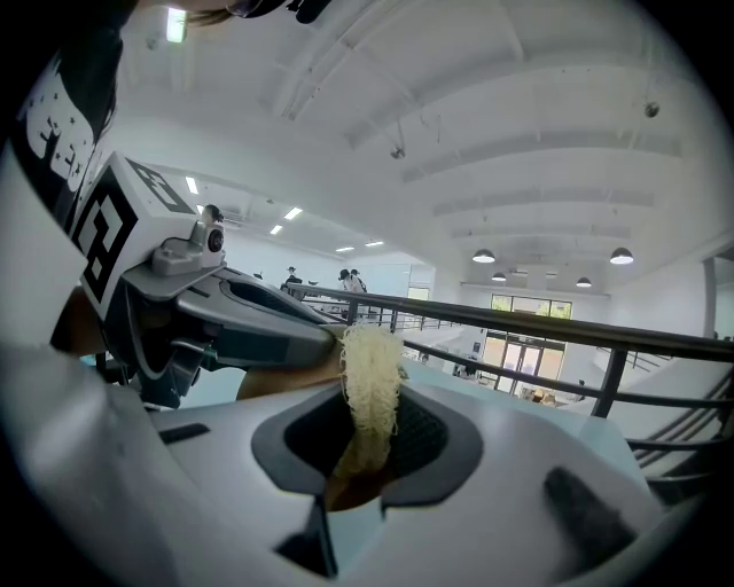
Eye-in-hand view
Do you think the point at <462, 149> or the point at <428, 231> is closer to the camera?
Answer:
the point at <462, 149>
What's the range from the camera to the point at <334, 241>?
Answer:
around 21.3 ft
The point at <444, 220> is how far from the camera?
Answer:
around 16.2 ft
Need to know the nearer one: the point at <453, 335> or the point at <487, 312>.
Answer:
the point at <487, 312>
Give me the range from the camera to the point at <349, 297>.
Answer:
around 4.3 ft
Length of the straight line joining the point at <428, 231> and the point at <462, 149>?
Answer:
around 8.2 ft
